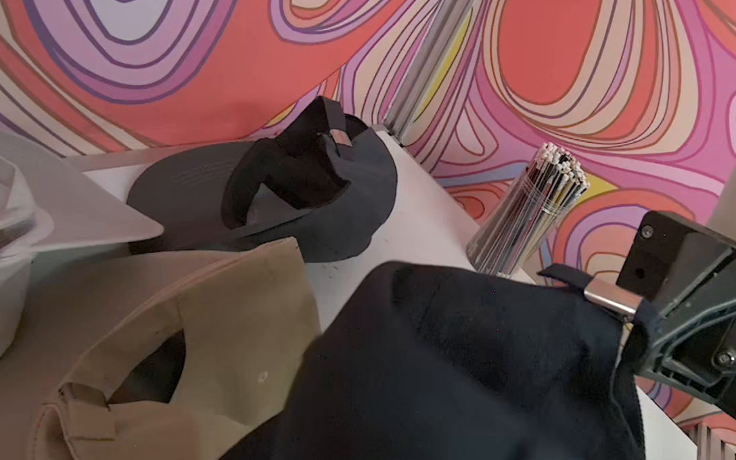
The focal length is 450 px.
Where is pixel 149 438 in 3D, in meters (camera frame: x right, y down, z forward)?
(-0.104, 0.098, 0.249)

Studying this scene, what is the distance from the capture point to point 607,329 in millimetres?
156

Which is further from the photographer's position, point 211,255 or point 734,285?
point 211,255

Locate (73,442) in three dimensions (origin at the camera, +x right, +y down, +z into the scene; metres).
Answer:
(-0.124, 0.088, 0.227)

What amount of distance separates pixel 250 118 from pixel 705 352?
23.03 inches

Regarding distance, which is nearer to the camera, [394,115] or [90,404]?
[90,404]

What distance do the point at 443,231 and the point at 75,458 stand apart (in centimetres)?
52.8

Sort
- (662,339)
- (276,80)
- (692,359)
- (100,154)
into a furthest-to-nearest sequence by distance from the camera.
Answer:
(276,80), (100,154), (692,359), (662,339)

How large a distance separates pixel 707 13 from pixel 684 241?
1.758ft

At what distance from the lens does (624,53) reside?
0.611 metres

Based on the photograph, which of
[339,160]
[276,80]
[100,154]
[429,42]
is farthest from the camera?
[429,42]

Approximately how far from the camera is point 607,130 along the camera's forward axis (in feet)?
2.118

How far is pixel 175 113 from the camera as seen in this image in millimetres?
570

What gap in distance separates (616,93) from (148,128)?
601mm

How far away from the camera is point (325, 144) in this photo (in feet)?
1.523

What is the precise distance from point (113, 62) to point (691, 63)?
66.8cm

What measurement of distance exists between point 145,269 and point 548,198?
1.439 feet

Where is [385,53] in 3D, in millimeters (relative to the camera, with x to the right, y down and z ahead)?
(36, -256, 750)

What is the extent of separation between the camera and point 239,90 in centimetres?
61.0

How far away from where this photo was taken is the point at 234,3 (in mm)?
533

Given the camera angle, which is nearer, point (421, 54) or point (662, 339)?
point (662, 339)

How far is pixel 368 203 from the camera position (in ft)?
1.414

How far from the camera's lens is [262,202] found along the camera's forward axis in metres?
0.537
